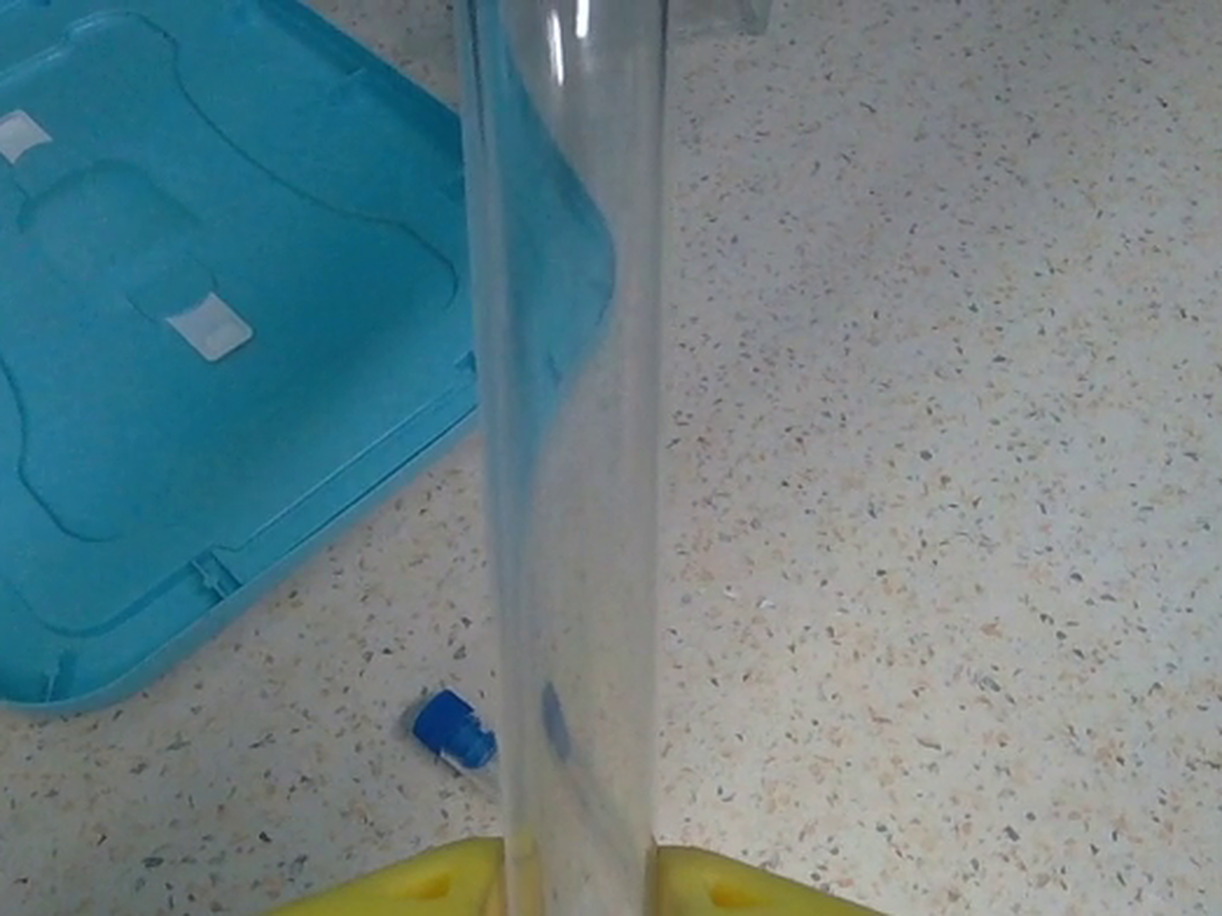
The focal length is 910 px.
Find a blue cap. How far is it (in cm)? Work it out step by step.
Position in the image: (449, 725)
Endpoints: (425, 703), (484, 762)
Apparent size = √((484 − 425)² + (762 − 703)²) = 83 px
Actual size ≈ 2.2 cm
Distance from the camera = focal length × actual size / apparent size = 910 × 2.2 / 83 = 24.1 cm
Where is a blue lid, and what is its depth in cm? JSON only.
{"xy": [148, 314], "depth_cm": 31.5}
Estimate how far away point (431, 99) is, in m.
0.350
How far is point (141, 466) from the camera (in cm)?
28.7
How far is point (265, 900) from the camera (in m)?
0.233
